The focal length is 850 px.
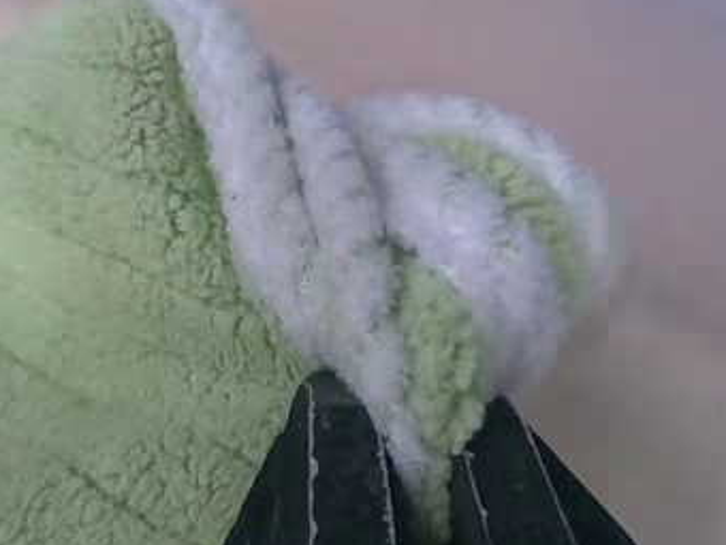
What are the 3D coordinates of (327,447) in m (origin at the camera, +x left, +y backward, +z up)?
(0.003, -0.072, -0.015)

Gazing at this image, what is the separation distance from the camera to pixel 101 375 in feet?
0.355

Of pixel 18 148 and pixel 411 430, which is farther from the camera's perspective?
pixel 18 148

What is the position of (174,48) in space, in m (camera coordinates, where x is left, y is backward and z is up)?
(0.025, -0.112, 0.030)

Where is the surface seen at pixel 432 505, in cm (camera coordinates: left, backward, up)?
(-0.6, -7.2, -2.0)

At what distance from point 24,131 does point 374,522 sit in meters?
0.084

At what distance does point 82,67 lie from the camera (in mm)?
116

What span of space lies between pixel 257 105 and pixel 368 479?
4.9 cm

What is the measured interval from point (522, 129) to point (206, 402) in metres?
0.054

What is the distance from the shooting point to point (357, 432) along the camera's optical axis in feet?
0.242

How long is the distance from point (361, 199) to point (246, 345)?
0.025 m

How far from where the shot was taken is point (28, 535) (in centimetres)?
9.4

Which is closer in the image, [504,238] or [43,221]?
[504,238]

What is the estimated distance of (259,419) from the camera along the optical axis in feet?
0.324

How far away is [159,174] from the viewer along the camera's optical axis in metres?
0.110

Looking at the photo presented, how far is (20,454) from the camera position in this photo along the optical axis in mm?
103

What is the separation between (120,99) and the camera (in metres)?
0.113

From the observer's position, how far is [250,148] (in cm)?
9.6

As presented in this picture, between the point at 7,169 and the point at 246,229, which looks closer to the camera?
the point at 246,229

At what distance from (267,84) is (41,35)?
4.2 centimetres
